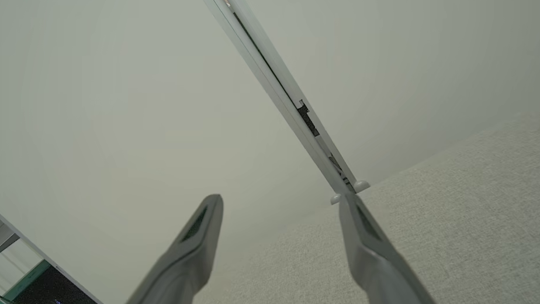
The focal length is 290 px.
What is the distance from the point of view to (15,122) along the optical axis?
0.818 m

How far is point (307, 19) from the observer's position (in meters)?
0.638

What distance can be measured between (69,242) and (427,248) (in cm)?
109.1

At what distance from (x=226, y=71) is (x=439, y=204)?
1.778 ft

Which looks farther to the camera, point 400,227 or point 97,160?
point 97,160

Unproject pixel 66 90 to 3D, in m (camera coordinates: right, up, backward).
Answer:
(-0.528, 0.157, -0.766)

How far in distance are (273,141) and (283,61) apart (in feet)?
0.622

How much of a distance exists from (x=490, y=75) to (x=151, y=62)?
2.512 feet

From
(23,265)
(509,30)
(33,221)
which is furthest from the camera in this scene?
(23,265)

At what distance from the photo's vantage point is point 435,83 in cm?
63.6

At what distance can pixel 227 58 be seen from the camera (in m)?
0.687

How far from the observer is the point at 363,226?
0.088 meters

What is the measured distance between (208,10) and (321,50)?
26.2 cm

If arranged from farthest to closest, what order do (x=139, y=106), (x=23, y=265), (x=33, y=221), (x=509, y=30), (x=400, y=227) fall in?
(x=23, y=265) → (x=33, y=221) → (x=139, y=106) → (x=509, y=30) → (x=400, y=227)

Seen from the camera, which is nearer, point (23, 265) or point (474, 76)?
point (474, 76)

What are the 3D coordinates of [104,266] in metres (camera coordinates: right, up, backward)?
(-0.570, -0.393, -0.964)

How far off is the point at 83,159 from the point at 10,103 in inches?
9.42

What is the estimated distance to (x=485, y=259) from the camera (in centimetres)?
22.5

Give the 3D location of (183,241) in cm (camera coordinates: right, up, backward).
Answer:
(-2.5, -2.6, -8.3)

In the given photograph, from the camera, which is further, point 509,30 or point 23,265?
point 23,265

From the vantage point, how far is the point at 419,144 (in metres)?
0.689

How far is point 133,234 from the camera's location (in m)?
0.898

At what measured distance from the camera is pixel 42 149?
837 mm
